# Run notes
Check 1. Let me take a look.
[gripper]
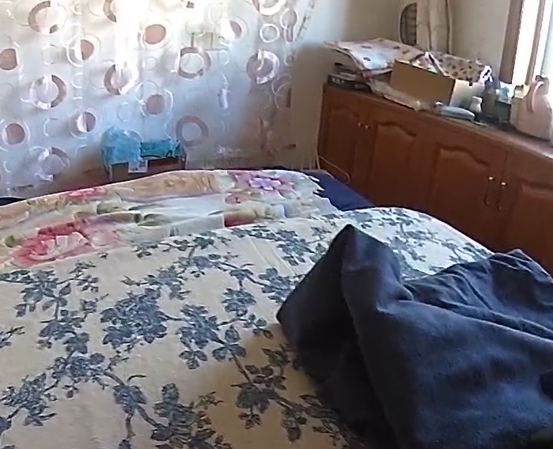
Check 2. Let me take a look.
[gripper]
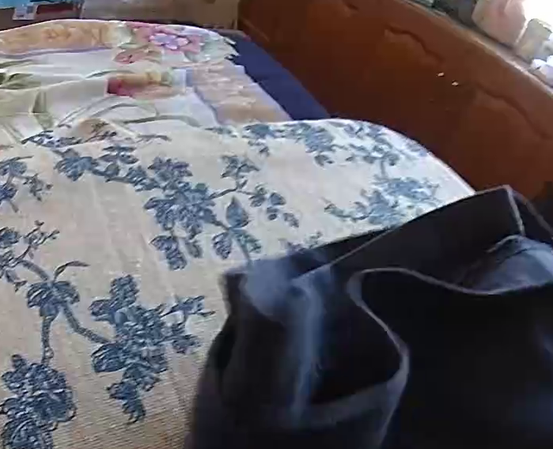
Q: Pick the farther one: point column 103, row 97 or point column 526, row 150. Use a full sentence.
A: Of point column 103, row 97 and point column 526, row 150, the one farther from the camera is point column 526, row 150.
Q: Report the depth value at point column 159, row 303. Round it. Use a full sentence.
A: The distance between the lens and point column 159, row 303 is 16 centimetres.
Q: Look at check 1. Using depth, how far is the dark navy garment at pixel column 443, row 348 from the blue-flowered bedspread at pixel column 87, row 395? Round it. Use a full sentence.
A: The straight-line distance between the dark navy garment at pixel column 443, row 348 and the blue-flowered bedspread at pixel column 87, row 395 is 19 centimetres.
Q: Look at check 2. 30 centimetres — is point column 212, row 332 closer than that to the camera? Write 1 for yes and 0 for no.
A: 1
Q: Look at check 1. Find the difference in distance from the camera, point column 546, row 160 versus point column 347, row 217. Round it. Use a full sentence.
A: How much farther point column 546, row 160 is than point column 347, row 217 from the camera: 78 centimetres.
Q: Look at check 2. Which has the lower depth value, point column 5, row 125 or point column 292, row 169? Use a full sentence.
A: Checking point column 5, row 125 against point column 292, row 169, the one with less depth is point column 292, row 169.
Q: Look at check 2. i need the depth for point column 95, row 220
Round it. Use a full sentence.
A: The distance between the camera and point column 95, row 220 comes out to 18 centimetres.
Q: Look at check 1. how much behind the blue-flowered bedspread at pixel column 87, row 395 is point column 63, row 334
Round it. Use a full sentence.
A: Measured from the camera, point column 63, row 334 sits behind the blue-flowered bedspread at pixel column 87, row 395 by 5 centimetres.
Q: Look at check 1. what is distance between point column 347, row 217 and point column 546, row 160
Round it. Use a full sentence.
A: The actual distance between point column 347, row 217 and point column 546, row 160 is close to 107 centimetres.
